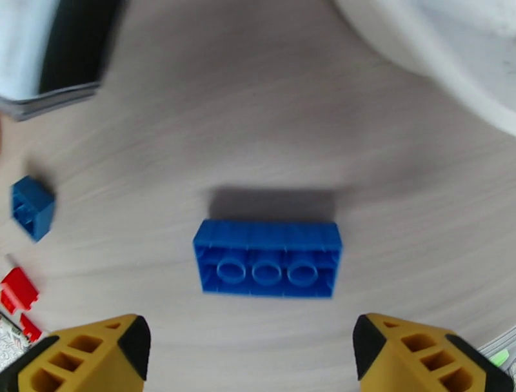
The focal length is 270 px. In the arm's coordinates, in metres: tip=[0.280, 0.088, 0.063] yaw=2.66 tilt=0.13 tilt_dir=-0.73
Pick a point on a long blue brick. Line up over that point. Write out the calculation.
Long blue brick: pixel (268, 268)
Spot straight below the gripper: (269, 282)
Offset right in the picture ≈ -0.001 m
Offset up in the picture ≈ 0.004 m
Picture right, in the arm's axes = (cos(yaw), sin(yaw)) = (cos(2.66), sin(2.66)) = (-0.886, 0.463)
Picture up, in the arm's axes = (-sin(yaw), cos(yaw)) = (-0.463, -0.886)
Move = offset right × picture right + offset up × picture up = -0.001 × (-0.886, 0.463) + 0.004 × (-0.463, -0.886) = (-0.001, -0.004) m
New position = tip + move = (0.280, 0.088) + (-0.001, -0.004) = (0.279, 0.084) m
Distance to move = √((-0.001)² + (-0.004)²) = 0.004 m
Lined up before moving (within 0.02 m)? 0.004 < 0.02, so yes
